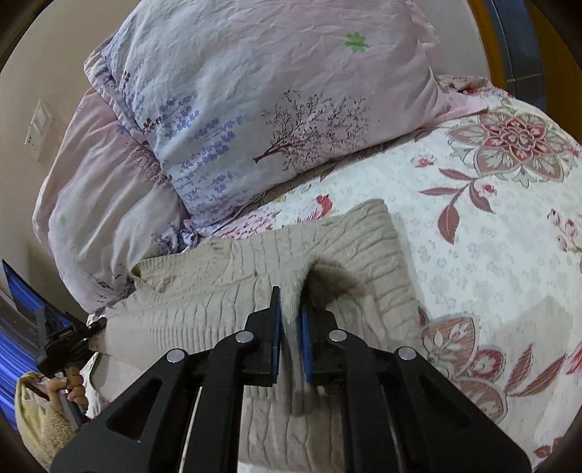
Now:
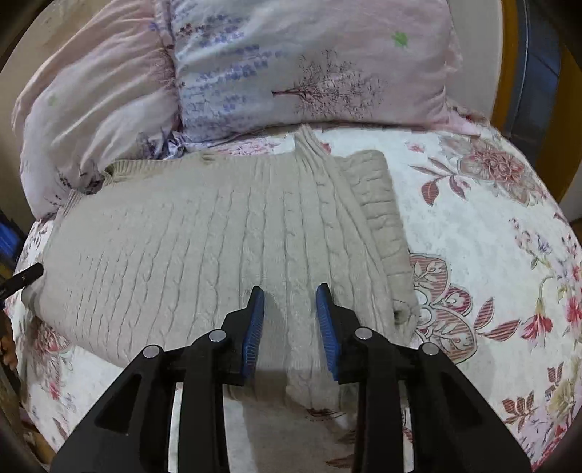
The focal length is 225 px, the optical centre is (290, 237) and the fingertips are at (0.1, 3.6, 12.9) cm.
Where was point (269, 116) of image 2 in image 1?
[261, 184]
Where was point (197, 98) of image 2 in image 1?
[188, 187]
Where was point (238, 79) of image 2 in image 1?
[215, 158]
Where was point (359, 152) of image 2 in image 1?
[354, 210]
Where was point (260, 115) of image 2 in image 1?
[251, 186]
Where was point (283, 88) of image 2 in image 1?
[262, 151]
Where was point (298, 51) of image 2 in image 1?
[257, 108]
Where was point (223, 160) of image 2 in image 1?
[230, 246]
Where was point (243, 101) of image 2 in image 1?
[229, 178]
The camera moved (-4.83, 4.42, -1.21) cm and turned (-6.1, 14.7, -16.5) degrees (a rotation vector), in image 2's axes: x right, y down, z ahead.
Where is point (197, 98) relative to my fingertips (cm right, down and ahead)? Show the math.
In image 1: (188, 187)
Lens distortion: too large to triangulate
Estimated depth ≈ 23.2 cm
Right of the camera ≈ -12.1 cm
Down from the camera ≈ -18.1 cm
From the fingertips = (right, down, depth) - fingertips = (-12.1, -18.1, 23.2) - (0.1, 3.6, 12.9) = (-12.2, -21.7, 10.3) cm
Between the fingers? no
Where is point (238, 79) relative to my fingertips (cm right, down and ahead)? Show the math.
In image 1: (215, 158)
Lens distortion: too large to triangulate
Estimated depth ≈ 21.4 cm
Right of the camera ≈ -6.2 cm
Down from the camera ≈ -18.9 cm
From the fingertips = (right, down, depth) - fingertips = (-6.2, -18.9, 21.4) - (0.1, 3.6, 12.9) = (-6.3, -22.5, 8.5) cm
Between the fingers? no
